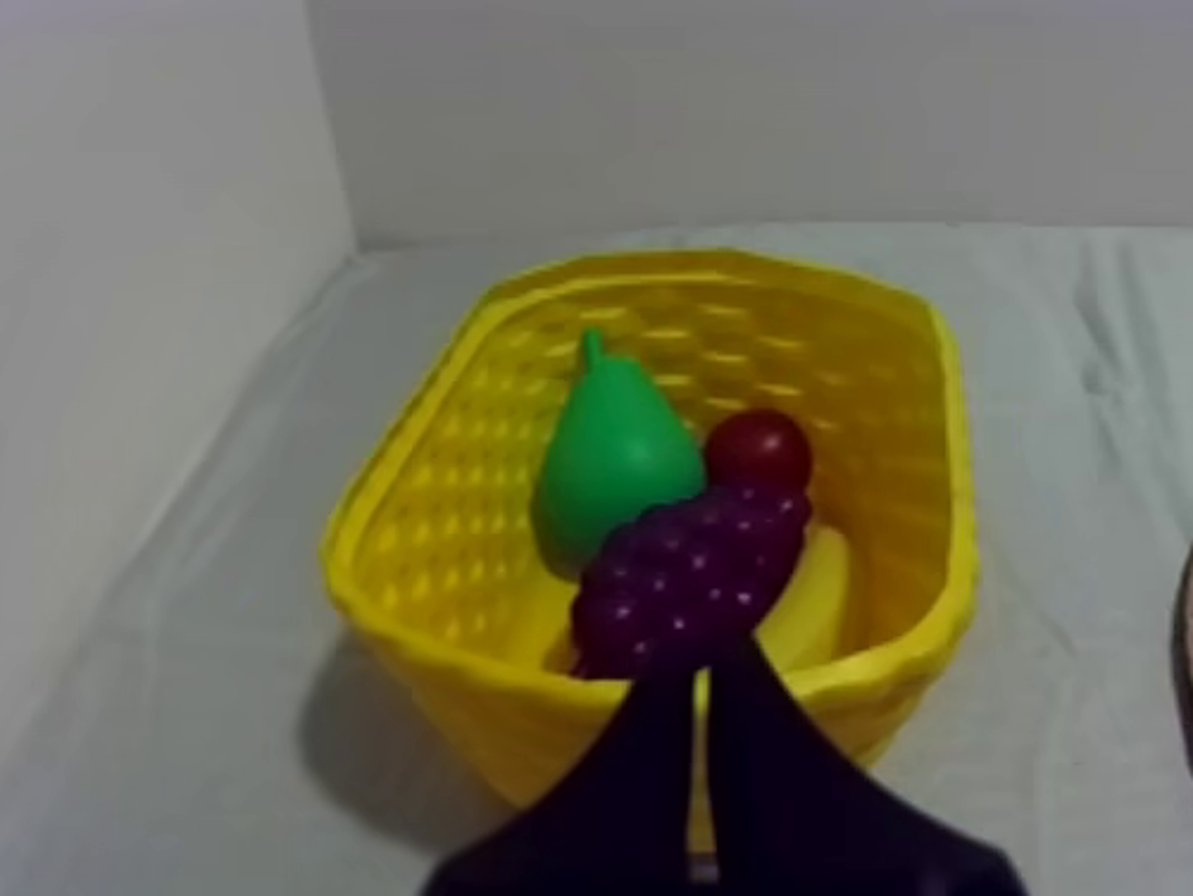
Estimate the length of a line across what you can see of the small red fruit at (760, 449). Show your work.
Actual size ≈ 4.5 cm
Edge pixels: (705, 441), (811, 457)
Apparent size = sqrt((811 - 705)^2 + (457 - 441)^2) = 107 px
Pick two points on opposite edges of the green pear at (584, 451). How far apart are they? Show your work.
Actual size ≈ 6.5 cm
Edge pixels: (533, 488), (664, 396)
Apparent size = sqrt((664 - 533)^2 + (488 - 396)^2) = 160 px
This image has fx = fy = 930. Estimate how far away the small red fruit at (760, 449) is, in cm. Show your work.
Depth = focal length * actual size / apparent size = 930 * 4.5 / 107 = 39.1 cm
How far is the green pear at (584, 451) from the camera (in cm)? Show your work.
Depth = focal length * actual size / apparent size = 930 * 6.5 / 160 = 37.8 cm
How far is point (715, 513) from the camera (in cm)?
32.4
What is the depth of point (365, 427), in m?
0.486
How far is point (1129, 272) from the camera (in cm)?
53.7
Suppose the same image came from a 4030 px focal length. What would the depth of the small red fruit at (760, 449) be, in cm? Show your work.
Depth = focal length * actual size / apparent size = 4030 * 4.5 / 107 = 169.5 cm
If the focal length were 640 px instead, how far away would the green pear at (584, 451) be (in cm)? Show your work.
Depth = focal length * actual size / apparent size = 640 * 6.5 / 160 = 26.0 cm
